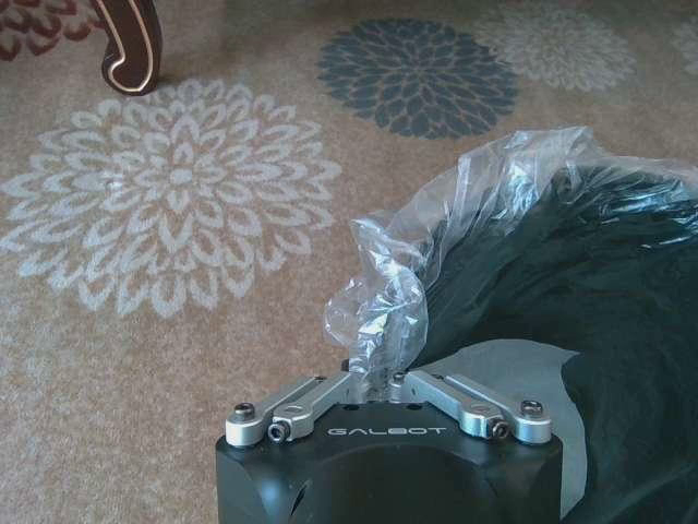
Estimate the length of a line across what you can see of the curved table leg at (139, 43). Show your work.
True span ≈ 8.2 cm
Opposite edges: (107, 48), (160, 40)
Span in pixels = √((160 - 107)² + (48 - 40)²) = 54 px
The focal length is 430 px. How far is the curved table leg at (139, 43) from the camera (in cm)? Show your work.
Distance from the camera = focal length · true span / span in pixels = 430 · 8.2 / 54 = 65.3 cm
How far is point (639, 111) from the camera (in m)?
0.794
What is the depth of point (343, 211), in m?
0.604
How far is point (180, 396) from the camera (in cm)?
44.9
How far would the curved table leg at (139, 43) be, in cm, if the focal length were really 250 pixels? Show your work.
Distance from the camera = focal length · true span / span in pixels = 250 · 8.2 / 54 = 38.0 cm
